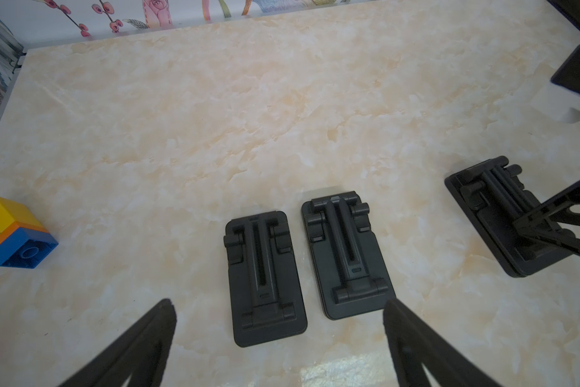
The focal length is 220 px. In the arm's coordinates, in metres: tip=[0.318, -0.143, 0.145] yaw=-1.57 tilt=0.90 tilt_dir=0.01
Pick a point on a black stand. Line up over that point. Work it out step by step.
Black stand: pixel (522, 234)
Where the gripper would land: (282, 302)
Offset right in the picture ~ 0.232 m
Offset up in the picture ~ 0.055 m
Picture right, in the arm's axes = (cos(yaw), sin(yaw)) = (cos(-1.57), sin(-1.57)) = (0.001, -1.000)
Picture up, in the arm's axes = (-sin(yaw), cos(yaw)) = (1.000, 0.001)
Move = offset right * picture right + offset up * picture up = 0.232 * (0.001, -1.000) + 0.055 * (1.000, 0.001) = (0.055, -0.232) m
Target = tip + move = (0.318, -0.143) + (0.055, -0.232) = (0.373, -0.375) m
Length of the move = sqrt(0.055**2 + (-0.232)**2) = 0.238 m
Lined up to begin with (within 0.02 m)? 0.238 >= 0.02, so no
